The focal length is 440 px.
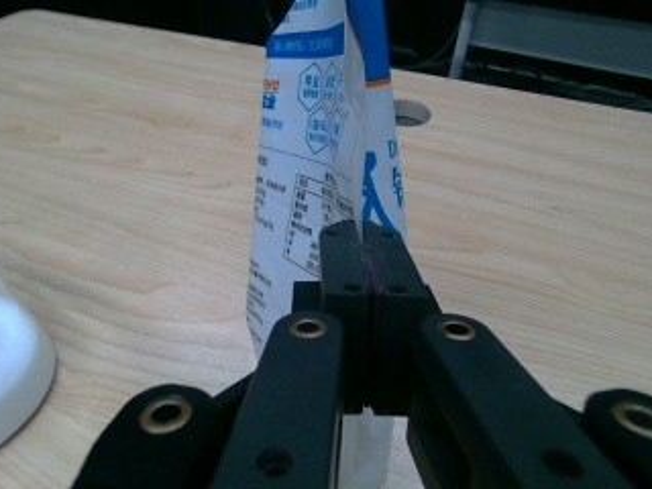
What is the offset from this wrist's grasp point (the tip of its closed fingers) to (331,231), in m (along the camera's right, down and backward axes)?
(-0.006, -0.010, -0.003)

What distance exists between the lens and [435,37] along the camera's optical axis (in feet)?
5.40

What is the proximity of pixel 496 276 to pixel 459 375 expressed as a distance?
217mm

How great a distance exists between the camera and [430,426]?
73mm

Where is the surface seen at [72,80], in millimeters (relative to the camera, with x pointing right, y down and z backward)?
(-257, -167, -442)

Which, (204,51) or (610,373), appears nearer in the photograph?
(610,373)

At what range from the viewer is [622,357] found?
0.739 feet

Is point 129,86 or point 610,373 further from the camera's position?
point 129,86

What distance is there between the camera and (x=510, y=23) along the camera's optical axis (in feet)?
4.61

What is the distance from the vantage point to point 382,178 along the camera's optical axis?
4.89 inches

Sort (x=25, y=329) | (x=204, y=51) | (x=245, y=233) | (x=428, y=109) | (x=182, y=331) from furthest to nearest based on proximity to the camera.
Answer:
(x=204, y=51), (x=428, y=109), (x=245, y=233), (x=182, y=331), (x=25, y=329)

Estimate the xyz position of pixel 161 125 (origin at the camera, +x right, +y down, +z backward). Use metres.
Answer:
(-0.142, -0.103, -0.380)

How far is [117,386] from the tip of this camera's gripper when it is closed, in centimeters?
15.9

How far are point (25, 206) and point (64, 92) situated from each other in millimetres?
176

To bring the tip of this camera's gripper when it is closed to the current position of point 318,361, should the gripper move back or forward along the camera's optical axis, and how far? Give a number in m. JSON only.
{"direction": "back", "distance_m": 0.047}

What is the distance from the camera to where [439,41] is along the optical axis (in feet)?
5.45

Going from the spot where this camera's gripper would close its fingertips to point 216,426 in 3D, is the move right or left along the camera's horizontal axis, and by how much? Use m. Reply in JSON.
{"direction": "left", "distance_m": 0.022}

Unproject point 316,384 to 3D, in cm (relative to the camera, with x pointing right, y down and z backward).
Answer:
(-0.1, 1.9, -6.0)

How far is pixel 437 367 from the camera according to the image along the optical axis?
67 mm

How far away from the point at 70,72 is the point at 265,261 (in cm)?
42.7

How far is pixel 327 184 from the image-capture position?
13.2 cm

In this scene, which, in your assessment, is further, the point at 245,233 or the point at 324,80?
the point at 245,233

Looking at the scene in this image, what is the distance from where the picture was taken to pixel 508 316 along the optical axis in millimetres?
243

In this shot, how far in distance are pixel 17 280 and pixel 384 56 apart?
0.838ft

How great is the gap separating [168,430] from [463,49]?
165.5cm

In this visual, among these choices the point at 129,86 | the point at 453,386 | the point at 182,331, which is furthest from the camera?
the point at 129,86

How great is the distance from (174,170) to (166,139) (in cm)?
4.6
